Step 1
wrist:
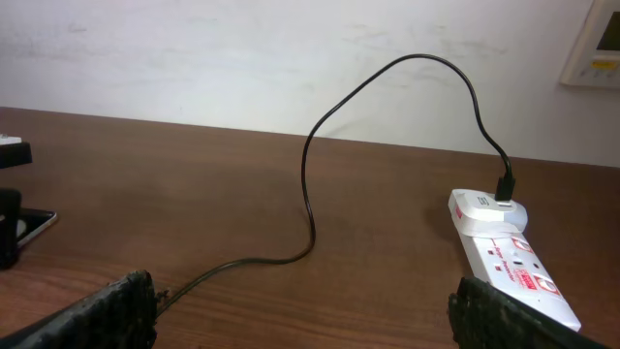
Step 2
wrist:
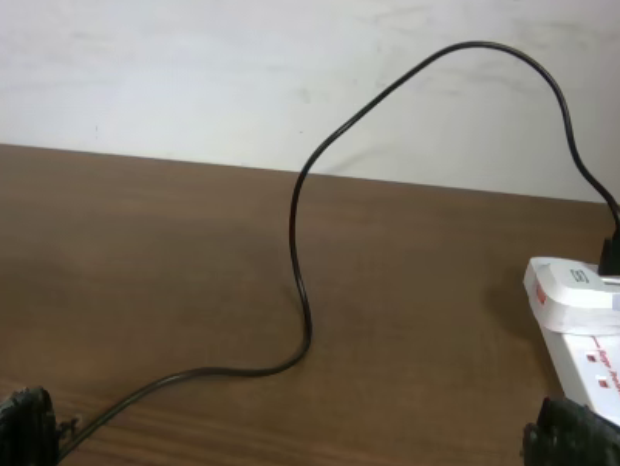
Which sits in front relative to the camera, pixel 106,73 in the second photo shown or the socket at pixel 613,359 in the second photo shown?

socket at pixel 613,359 in the second photo shown

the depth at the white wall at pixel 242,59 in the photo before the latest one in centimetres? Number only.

57.8

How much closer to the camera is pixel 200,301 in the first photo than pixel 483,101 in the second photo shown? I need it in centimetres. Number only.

27.9

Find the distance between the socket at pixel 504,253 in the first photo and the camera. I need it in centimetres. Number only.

32.2

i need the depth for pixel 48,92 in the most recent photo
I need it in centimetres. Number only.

62.1

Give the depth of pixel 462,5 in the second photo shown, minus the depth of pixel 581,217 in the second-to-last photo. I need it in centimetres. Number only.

9.3

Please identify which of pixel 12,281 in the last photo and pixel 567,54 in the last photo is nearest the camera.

pixel 12,281 in the last photo

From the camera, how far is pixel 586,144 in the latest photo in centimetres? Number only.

57.6

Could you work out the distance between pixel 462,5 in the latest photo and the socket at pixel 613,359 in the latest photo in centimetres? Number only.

37.6

